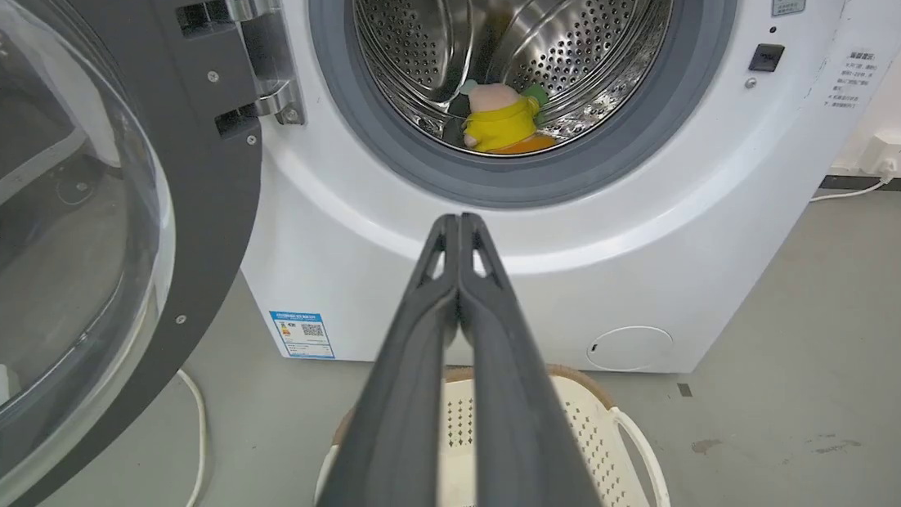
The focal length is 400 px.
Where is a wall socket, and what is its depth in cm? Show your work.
Location: (889, 145)
Edges: (876, 173), (900, 133)
Size in pixels = √((900 − 876)² + (173 − 133)²) = 47 px
Actual size ≈ 10.9 cm
Depth = focal length × actual size / size in pixels = 400 × 10.9 / 47 = 92.8 cm
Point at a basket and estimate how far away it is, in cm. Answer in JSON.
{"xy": [598, 419], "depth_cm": 45.3}
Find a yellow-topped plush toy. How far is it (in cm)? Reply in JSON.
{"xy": [500, 121], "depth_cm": 55.8}
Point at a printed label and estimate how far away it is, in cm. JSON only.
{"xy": [300, 325], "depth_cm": 55.5}
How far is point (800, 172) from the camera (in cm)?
37.9
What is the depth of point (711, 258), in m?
0.453
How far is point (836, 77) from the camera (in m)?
0.323
